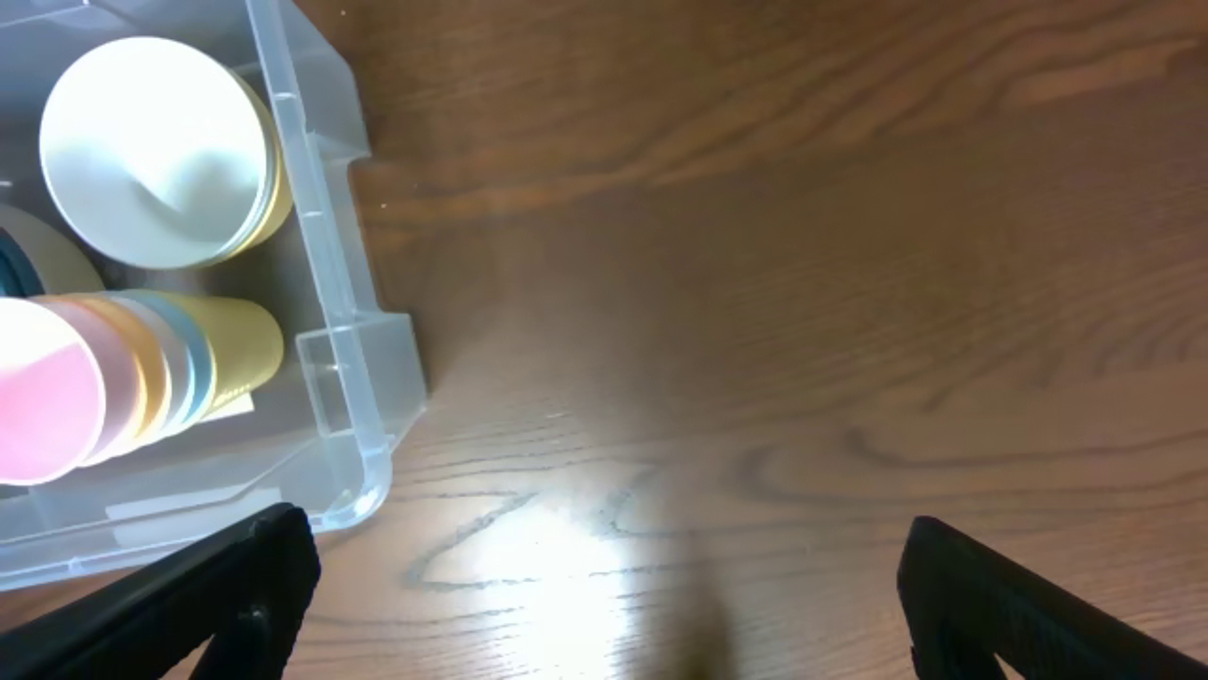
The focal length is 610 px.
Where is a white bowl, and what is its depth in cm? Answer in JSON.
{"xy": [163, 153], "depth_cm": 34.7}
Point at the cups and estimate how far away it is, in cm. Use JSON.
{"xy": [114, 378], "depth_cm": 24.7}
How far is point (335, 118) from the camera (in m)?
0.331
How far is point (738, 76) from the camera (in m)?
0.377
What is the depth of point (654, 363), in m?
0.400
